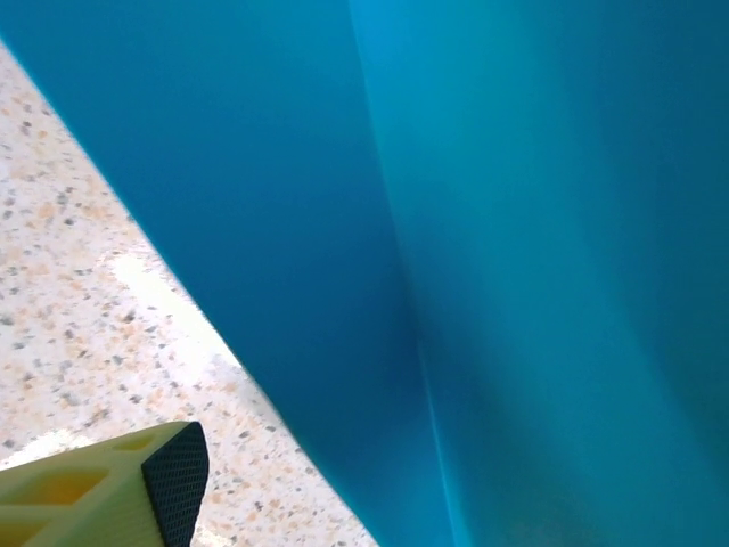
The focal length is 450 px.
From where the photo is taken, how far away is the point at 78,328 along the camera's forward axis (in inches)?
5.06

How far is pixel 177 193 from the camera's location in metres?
0.118

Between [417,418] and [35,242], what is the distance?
0.388 ft

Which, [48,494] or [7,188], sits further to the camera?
[7,188]

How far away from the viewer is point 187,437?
8.4cm

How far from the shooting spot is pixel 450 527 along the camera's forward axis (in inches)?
4.79

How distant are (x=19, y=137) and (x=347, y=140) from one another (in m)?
0.092

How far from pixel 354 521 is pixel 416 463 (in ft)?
0.087

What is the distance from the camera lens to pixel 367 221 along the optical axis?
0.111 meters

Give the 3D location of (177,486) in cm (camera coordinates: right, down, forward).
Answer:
(-3.4, 3.8, 8.1)

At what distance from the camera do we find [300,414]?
12.2 cm

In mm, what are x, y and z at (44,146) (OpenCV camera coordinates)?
(-89, -36, 122)

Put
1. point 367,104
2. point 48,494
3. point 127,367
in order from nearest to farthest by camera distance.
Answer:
point 48,494
point 367,104
point 127,367

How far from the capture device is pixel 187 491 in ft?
0.278

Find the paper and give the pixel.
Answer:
(478, 228)

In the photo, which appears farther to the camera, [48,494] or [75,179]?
[75,179]

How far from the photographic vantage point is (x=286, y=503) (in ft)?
0.420
